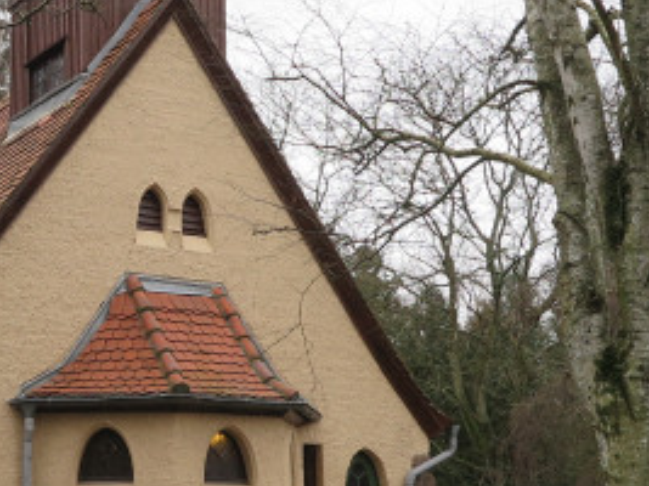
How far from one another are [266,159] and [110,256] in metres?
2.80

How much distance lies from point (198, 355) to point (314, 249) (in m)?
2.96

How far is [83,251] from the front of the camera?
47.2 feet

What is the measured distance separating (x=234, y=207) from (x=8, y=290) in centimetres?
359

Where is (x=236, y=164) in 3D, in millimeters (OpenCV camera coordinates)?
(-1201, -1065, 16059)

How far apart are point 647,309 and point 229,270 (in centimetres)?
911

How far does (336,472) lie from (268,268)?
291cm

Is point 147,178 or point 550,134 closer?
point 550,134

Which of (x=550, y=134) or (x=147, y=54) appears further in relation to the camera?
(x=147, y=54)

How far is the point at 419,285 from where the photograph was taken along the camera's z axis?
28.0 m

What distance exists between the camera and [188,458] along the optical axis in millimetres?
13267

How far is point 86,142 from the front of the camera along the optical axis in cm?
1462

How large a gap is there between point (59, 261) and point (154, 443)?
261cm

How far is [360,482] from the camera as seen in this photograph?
16.9 metres

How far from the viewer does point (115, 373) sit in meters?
13.5

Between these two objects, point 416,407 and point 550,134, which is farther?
point 416,407

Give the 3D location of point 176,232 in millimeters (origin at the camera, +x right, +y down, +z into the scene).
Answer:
(-1942, -147, 15394)

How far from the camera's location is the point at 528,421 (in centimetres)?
2622

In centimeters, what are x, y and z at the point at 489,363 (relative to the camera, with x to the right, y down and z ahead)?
(354, 270, 2744)

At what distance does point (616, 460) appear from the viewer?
279 inches

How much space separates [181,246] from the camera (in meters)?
15.4
